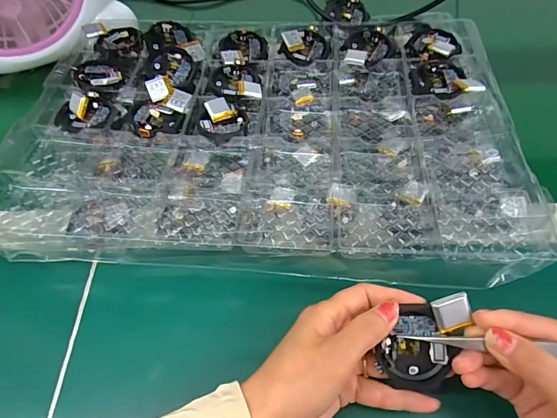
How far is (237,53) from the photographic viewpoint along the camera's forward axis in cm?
41.6

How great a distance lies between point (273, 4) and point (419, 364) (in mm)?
545

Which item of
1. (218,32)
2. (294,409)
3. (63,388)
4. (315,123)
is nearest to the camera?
(294,409)

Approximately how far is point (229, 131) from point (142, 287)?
0.155 m

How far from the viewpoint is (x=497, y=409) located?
254 millimetres

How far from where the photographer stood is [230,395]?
22.2 centimetres

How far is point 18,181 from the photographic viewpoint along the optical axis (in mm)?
329

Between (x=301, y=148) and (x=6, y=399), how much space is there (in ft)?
1.309

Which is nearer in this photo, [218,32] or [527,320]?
[527,320]

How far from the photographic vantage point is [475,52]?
394 millimetres

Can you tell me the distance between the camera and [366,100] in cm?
39.1

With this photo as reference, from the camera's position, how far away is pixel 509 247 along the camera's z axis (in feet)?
0.880

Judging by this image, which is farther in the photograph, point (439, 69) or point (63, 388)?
point (439, 69)

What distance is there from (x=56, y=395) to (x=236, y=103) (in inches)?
11.16

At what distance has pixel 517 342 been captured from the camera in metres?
0.212

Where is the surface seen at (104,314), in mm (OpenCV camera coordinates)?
(-135, 82, 301)

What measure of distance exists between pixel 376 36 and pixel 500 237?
0.865 feet

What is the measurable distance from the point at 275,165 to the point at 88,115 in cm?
19.3

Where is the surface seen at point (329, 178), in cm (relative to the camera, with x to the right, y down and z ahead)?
(4.3, -2.6, 32.8)

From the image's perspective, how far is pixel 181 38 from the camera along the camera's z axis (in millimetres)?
444

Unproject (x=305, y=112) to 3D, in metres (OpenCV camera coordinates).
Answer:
(0.028, -0.097, 0.393)

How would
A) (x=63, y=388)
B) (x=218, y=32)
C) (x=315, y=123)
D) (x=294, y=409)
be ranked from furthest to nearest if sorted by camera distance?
(x=218, y=32) > (x=315, y=123) > (x=63, y=388) > (x=294, y=409)

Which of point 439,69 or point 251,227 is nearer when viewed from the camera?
point 251,227
